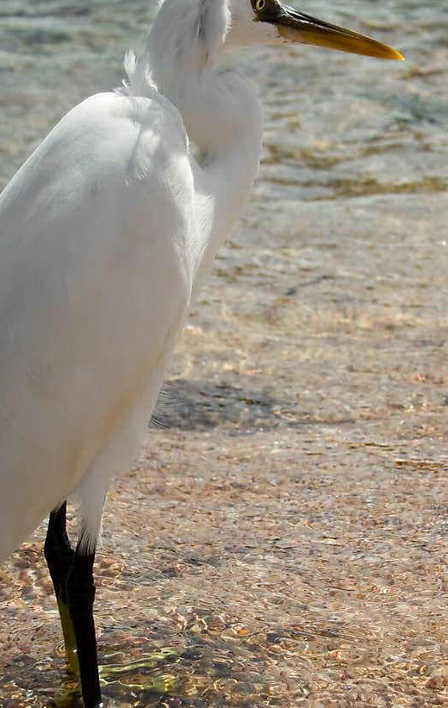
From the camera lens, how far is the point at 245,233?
204 inches

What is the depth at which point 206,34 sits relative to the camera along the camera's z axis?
9.18 ft

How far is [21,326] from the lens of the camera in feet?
8.14

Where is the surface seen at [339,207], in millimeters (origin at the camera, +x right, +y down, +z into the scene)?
(463, -586, 5369)

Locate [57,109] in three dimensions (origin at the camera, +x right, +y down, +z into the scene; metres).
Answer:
(-0.80, -1.17, 6.41)

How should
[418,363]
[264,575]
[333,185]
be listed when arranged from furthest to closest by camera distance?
[333,185]
[418,363]
[264,575]

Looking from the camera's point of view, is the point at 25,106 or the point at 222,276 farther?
the point at 25,106

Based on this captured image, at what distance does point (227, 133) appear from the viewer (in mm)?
2877

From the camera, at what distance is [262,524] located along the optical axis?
3.31 meters

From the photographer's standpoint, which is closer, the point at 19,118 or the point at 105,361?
the point at 105,361

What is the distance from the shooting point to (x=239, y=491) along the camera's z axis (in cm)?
348

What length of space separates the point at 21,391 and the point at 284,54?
4986 millimetres

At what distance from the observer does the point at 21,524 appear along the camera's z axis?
255 centimetres

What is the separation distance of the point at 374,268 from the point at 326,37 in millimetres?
1727

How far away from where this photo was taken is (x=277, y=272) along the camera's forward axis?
483cm

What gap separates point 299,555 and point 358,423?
735mm

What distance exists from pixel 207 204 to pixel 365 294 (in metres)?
1.90

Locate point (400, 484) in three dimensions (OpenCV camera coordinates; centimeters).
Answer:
(45, 33, 346)

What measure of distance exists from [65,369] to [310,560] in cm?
91

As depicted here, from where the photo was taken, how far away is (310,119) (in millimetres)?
6299

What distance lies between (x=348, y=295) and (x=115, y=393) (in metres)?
2.12

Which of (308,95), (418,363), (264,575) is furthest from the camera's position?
(308,95)
